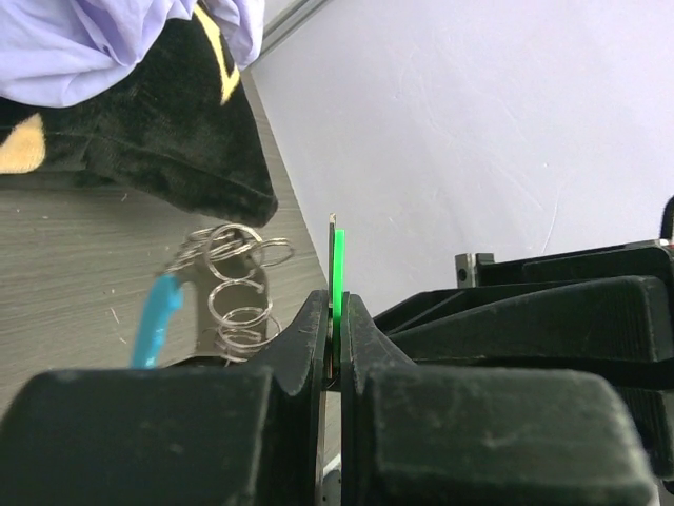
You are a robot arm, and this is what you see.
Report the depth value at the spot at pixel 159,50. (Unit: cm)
30.6 cm
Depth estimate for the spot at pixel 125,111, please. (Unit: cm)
31.5 cm
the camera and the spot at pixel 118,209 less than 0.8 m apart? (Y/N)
Y
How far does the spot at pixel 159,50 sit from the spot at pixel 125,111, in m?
0.053 m
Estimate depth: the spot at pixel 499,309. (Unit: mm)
131 mm
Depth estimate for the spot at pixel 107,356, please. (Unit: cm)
38.7 cm
